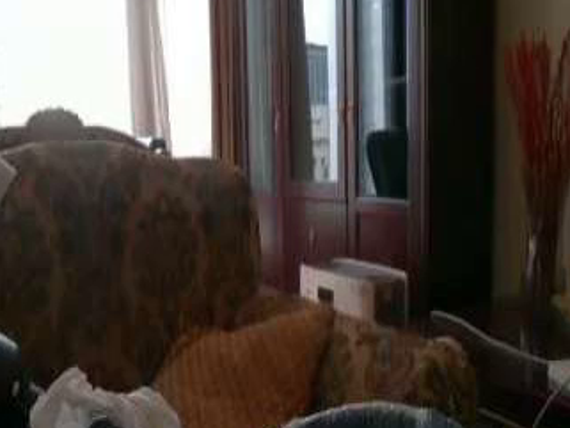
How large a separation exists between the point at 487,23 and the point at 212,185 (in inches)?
58.37

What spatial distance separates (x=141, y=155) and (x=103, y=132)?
0.162 m

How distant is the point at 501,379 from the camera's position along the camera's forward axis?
1558 mm

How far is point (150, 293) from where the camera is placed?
4.651 ft

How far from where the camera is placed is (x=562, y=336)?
1845mm

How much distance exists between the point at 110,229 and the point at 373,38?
162.4cm

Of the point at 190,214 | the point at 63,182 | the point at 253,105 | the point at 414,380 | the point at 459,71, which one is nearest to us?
the point at 414,380

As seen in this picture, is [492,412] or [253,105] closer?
[492,412]

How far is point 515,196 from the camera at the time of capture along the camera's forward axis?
2.439 meters

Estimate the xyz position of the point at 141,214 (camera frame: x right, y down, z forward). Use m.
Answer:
(-0.361, 0.000, 1.433)

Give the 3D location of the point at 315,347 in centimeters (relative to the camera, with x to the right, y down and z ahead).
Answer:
(6.3, 21.0, 121.4)

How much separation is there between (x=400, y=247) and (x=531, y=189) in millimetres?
531

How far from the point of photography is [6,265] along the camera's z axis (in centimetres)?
123.7

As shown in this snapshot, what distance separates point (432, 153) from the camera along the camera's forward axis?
7.624 feet

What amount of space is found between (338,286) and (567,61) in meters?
1.079

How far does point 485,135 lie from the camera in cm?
248.1

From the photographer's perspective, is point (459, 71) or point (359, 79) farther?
point (359, 79)

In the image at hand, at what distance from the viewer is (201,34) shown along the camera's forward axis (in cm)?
362.4

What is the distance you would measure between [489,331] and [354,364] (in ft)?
3.018

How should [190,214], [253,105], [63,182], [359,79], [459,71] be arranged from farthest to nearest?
[253,105], [359,79], [459,71], [190,214], [63,182]

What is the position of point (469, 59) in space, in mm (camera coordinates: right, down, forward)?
(756, -474, 2428)

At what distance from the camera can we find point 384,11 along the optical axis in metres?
2.588

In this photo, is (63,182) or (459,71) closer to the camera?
(63,182)
